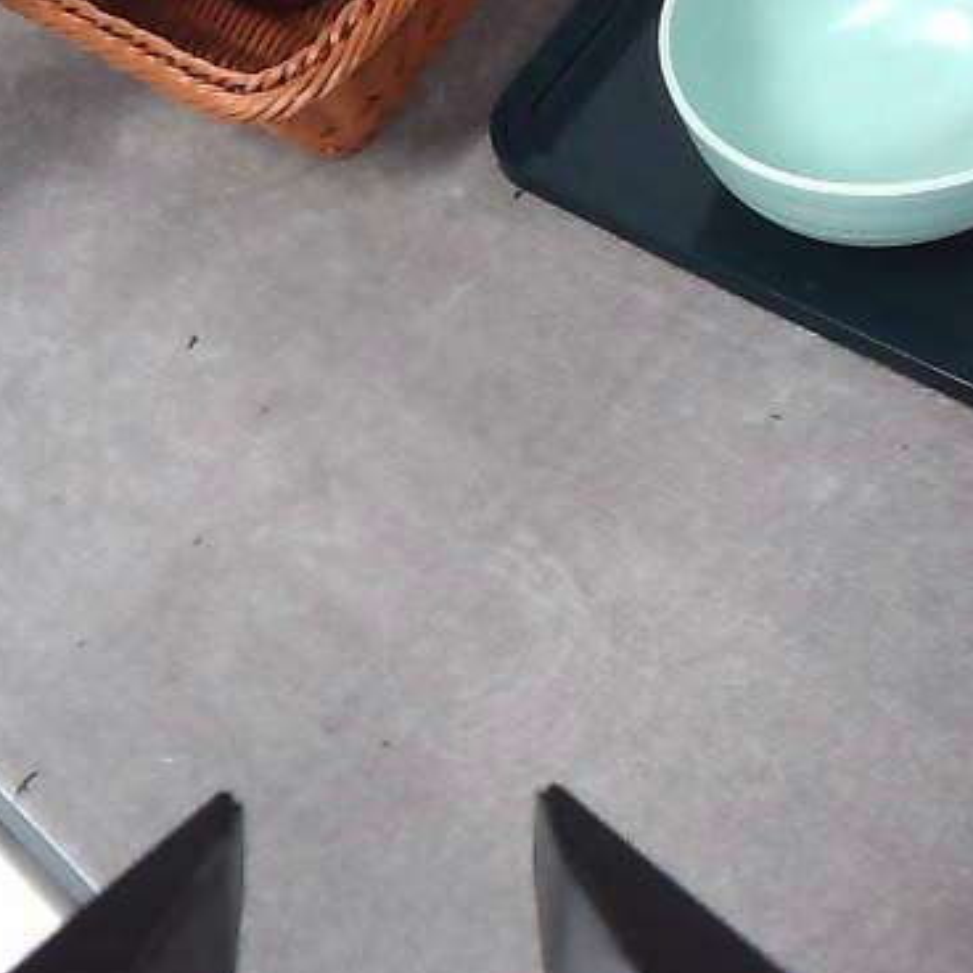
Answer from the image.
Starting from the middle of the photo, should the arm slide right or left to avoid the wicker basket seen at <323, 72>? right
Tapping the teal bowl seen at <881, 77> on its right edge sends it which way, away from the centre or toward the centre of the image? toward the centre
